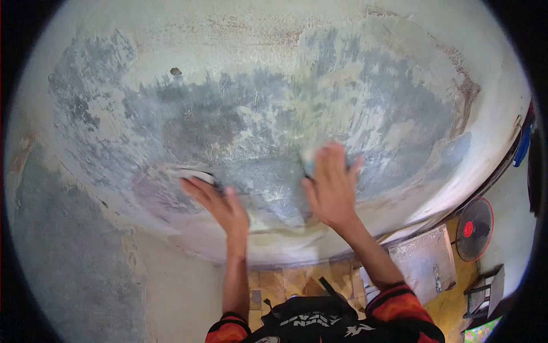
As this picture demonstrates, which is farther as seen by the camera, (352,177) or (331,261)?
(331,261)

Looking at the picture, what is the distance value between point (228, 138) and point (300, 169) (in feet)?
0.47

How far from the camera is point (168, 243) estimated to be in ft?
2.48

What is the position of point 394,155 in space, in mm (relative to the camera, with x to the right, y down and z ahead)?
(247, -36, 299)

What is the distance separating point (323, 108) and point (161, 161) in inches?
11.30

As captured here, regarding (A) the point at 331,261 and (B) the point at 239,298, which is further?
(A) the point at 331,261

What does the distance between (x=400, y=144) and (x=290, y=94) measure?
9.46 inches

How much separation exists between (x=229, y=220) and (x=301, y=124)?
9.33 inches

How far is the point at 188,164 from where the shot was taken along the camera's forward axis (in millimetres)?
290

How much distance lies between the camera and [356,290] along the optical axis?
47.24 inches

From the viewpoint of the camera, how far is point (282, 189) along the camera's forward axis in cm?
37.7

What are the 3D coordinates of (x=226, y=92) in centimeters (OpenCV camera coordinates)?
(-5.7, -9.5, 18.8)

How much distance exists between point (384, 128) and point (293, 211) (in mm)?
320

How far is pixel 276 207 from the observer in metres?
0.45

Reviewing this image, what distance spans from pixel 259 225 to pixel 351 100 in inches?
18.26

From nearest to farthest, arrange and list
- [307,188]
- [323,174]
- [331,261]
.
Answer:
1. [323,174]
2. [307,188]
3. [331,261]

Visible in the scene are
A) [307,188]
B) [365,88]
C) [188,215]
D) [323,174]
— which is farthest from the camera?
[188,215]

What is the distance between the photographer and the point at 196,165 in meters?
0.29

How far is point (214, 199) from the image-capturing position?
1.102 ft

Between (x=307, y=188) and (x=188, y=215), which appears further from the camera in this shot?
(x=188, y=215)

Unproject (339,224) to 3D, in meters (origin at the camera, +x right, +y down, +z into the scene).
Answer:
(0.128, 0.102, 0.316)

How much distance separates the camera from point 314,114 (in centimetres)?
22.2

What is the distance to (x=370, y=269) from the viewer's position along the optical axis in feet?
1.00
